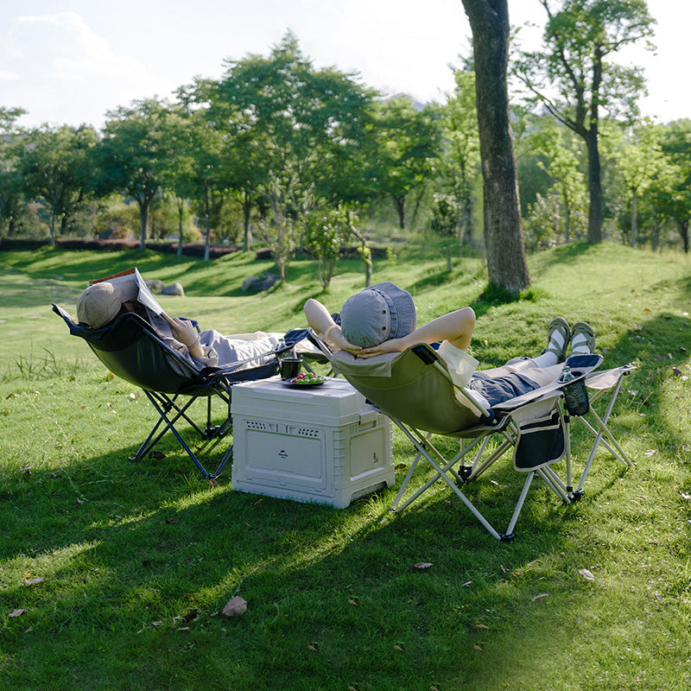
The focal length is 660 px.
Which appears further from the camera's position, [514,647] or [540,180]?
[540,180]

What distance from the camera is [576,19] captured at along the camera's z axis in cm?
1512

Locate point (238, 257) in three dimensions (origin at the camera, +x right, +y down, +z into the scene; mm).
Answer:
(-4802, -3947, 29859)

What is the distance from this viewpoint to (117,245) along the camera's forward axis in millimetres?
34312

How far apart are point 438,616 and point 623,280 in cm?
873

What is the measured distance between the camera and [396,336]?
8.93ft

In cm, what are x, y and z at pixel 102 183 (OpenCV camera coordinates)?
(-1239, -826, 3381)

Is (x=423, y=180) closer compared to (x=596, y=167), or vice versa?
(x=596, y=167)

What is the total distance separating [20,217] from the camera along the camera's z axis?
39.5m

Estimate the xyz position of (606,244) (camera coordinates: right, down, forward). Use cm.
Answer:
(632, -243, 1603)

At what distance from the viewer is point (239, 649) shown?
2123 millimetres

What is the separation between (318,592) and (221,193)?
31.6 metres

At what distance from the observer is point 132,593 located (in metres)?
2.48

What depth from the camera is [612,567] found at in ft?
8.41

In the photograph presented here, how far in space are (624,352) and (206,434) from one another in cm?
395

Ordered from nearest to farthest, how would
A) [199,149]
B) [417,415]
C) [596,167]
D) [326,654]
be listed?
[326,654] < [417,415] < [596,167] < [199,149]

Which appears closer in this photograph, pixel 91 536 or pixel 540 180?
pixel 91 536

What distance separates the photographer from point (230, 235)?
134 feet

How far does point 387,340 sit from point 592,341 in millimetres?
1586

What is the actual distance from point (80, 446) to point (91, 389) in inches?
68.4

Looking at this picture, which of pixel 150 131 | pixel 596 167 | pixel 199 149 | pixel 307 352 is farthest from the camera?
pixel 150 131

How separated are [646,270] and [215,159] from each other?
20484 millimetres

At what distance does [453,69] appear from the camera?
60.0 ft
